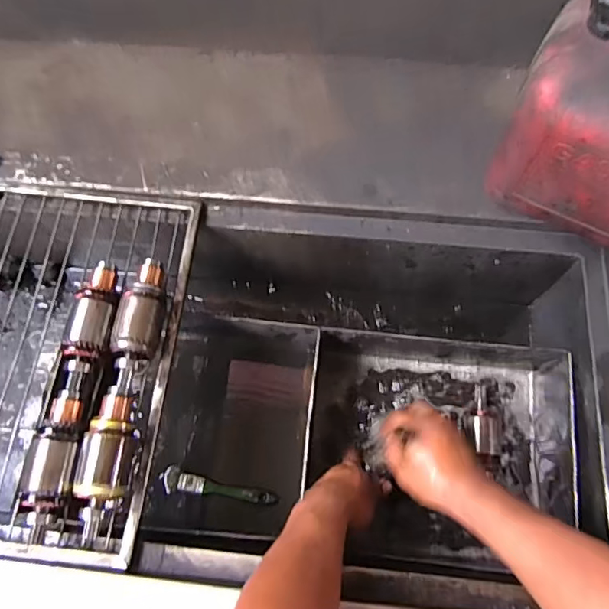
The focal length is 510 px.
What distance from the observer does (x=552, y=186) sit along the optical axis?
1.781 ft

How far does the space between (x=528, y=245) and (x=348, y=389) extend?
1.047ft

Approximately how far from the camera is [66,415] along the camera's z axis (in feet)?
1.781

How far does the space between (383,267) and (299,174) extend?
0.637 feet

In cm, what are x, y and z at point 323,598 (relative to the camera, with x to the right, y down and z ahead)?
(1.6, 25.0, 43.2)

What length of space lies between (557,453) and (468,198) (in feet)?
1.129

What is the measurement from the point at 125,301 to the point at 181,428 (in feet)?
1.420

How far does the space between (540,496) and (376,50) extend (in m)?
0.650

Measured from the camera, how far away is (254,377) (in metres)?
0.786

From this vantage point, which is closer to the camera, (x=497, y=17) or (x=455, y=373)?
(x=497, y=17)

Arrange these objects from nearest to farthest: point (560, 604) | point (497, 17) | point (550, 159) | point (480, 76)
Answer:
point (560, 604) → point (550, 159) → point (497, 17) → point (480, 76)

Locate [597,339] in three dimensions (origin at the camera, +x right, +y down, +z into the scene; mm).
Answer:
(358, 42, 619)

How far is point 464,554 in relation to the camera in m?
0.672

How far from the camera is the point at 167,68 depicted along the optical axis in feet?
2.380

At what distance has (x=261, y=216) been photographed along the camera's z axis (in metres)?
0.674

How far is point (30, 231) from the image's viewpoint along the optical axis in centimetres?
68.0

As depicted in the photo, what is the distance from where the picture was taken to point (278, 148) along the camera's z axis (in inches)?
26.70

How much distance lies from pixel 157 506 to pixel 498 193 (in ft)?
2.439

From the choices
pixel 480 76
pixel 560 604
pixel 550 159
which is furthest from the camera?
pixel 480 76

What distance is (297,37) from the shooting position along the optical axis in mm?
705

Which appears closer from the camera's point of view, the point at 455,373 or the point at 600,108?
the point at 600,108

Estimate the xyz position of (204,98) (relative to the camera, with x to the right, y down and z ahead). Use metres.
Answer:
(-0.140, -0.288, 0.710)
